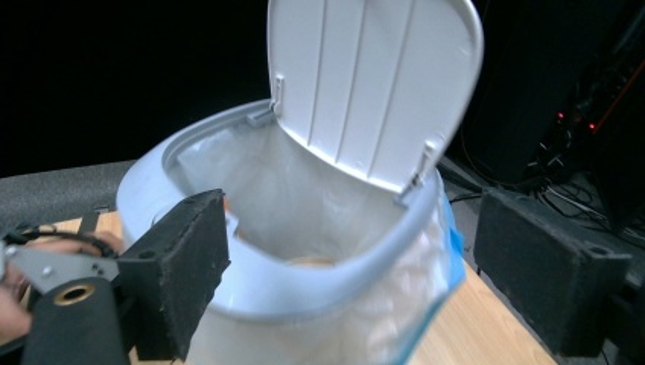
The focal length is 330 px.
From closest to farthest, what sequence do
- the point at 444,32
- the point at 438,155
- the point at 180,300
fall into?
the point at 180,300 < the point at 444,32 < the point at 438,155

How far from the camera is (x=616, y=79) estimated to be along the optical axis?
5.019 ft

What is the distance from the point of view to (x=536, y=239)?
6.9cm

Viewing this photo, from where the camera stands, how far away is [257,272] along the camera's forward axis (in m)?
0.160

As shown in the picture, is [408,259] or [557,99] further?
[557,99]

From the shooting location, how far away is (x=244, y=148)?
308mm

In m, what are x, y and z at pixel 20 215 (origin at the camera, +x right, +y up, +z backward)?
(-1.232, -0.135, -1.343)

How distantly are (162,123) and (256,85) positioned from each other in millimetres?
452

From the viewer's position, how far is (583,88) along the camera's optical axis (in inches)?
59.16

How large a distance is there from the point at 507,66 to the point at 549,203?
2.419ft

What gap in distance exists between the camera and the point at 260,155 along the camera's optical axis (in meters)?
0.325

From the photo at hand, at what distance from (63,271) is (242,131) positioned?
195 millimetres

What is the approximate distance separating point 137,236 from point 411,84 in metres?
0.188

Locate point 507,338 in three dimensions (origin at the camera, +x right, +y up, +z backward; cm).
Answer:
(23.3, -19.6, -41.2)

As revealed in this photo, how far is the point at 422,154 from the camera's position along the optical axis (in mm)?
230

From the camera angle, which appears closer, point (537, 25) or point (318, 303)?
point (318, 303)

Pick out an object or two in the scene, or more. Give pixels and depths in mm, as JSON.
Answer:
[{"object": "bin", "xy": [305, 292], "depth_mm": 159}]

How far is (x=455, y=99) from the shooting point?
20.2 cm
